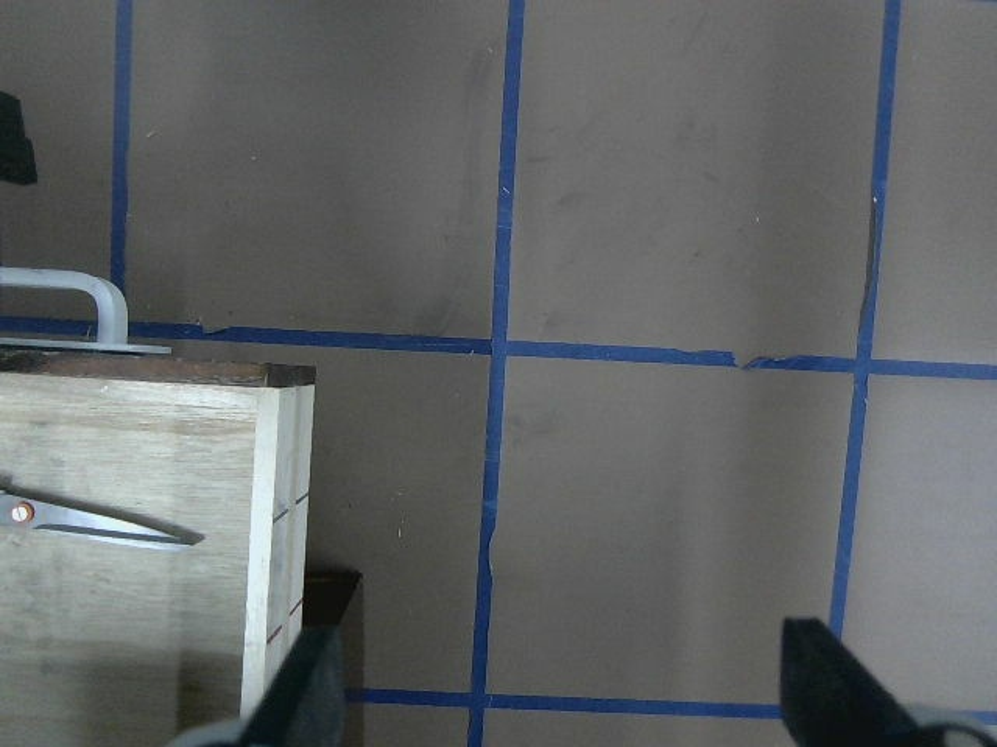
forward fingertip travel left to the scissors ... 173 mm.
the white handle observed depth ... 309 mm.
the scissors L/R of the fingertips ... Left.
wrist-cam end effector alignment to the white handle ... 180 mm to the left, then 70 mm up.
